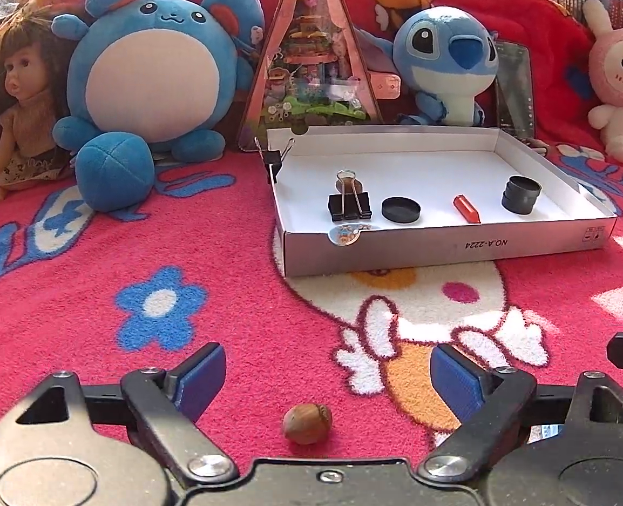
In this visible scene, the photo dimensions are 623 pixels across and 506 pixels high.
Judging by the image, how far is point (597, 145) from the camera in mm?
532

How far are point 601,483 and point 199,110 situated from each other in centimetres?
45.3

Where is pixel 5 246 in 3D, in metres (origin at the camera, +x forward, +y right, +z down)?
(0.296, -0.286, -0.005)

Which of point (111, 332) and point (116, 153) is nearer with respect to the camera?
point (111, 332)

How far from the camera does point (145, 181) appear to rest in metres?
0.349

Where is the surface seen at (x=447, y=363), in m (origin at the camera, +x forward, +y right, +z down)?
(0.118, 0.042, 0.035)

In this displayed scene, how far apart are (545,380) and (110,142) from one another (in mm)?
385

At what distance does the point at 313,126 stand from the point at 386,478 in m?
0.427

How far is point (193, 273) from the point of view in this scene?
0.277 meters

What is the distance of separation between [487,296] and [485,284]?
12mm

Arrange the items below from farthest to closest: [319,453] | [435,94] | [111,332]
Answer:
1. [435,94]
2. [111,332]
3. [319,453]

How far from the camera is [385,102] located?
1.613 feet

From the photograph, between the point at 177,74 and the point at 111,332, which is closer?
the point at 111,332

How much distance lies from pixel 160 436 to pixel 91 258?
269 millimetres

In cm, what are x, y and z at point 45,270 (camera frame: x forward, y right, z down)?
(27.6, -21.6, 1.4)

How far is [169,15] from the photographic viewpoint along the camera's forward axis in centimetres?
36.6

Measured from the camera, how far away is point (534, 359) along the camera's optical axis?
0.210m

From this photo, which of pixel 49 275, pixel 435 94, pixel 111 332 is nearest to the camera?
pixel 111 332

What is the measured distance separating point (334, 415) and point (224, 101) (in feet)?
1.230

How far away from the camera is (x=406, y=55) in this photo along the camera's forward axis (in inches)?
17.68

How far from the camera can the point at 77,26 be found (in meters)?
0.338

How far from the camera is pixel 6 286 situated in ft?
0.842
